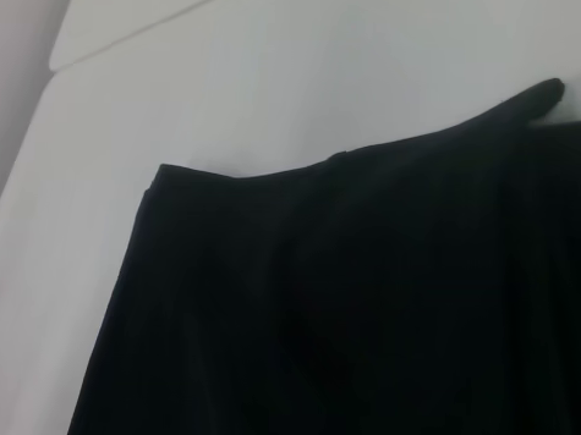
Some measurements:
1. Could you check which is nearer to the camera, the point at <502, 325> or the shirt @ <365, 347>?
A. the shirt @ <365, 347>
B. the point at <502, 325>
B.
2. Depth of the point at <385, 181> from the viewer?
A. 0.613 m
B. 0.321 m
B.
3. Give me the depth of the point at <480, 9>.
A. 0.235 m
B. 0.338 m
B.
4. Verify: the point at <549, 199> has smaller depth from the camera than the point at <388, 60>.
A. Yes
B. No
A.
